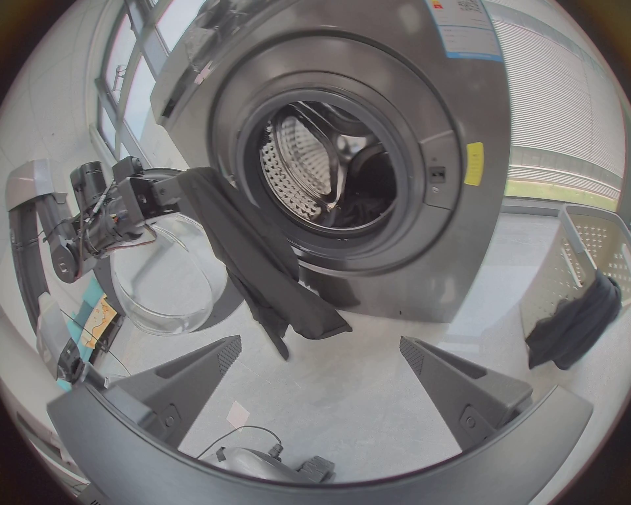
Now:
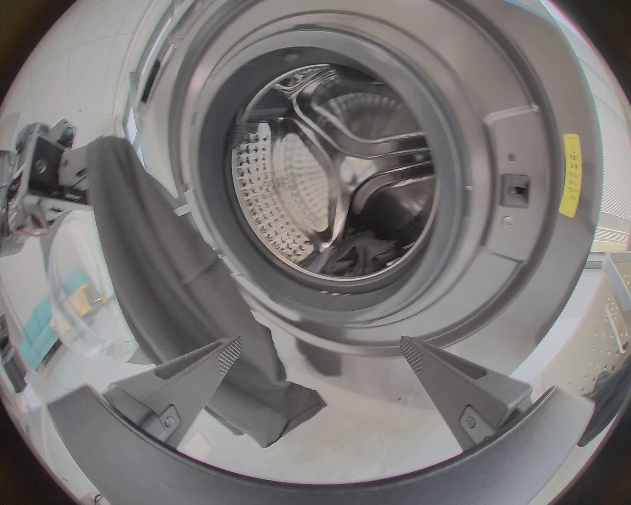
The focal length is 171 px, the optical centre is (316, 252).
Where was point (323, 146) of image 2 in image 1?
[321, 127]
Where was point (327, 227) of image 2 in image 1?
[330, 191]
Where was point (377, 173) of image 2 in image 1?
[366, 145]
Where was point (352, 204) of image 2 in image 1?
[349, 171]
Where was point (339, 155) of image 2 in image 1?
[334, 133]
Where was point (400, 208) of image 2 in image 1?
[387, 171]
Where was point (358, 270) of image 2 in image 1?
[360, 221]
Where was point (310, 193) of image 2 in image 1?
[314, 167]
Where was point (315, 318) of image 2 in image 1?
[337, 255]
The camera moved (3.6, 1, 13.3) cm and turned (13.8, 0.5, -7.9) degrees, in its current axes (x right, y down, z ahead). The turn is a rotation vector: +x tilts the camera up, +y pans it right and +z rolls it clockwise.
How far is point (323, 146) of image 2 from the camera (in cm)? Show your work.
In image 1: (321, 127)
Lens distortion: too large to triangulate
Depth by eye ≈ 37.3 cm
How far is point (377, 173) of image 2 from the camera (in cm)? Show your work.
In image 1: (366, 145)
Lens distortion: too large to triangulate
Depth by eye ≈ 35.3 cm
